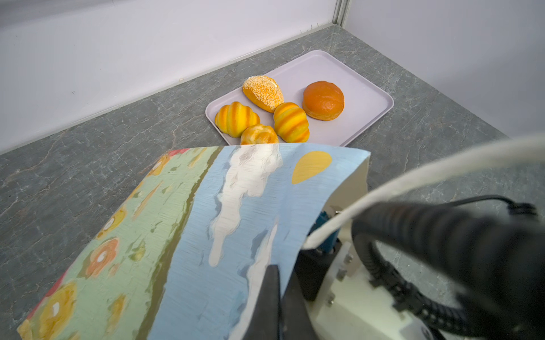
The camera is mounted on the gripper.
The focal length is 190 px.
Input: distance from camera to the golden-orange fake bread at 290,122?
Output: 371 millimetres
Input: distance from camera to the matt lilac plastic tray at 365,97?
Output: 476 millimetres
Input: distance from camera to point 380,111?
Output: 454 millimetres
Input: distance from camera to point 281,39?
Output: 606 millimetres
Input: distance from camera to point 398,110?
Output: 461 millimetres
Input: distance from camera to point 282,301?
Output: 67 millimetres
Input: Order point 82,121 and point 127,186 by distance to the camera: which is closest?
Output: Point 127,186
Input: What's the z-distance of point 289,41 from the camera?
Output: 595 millimetres
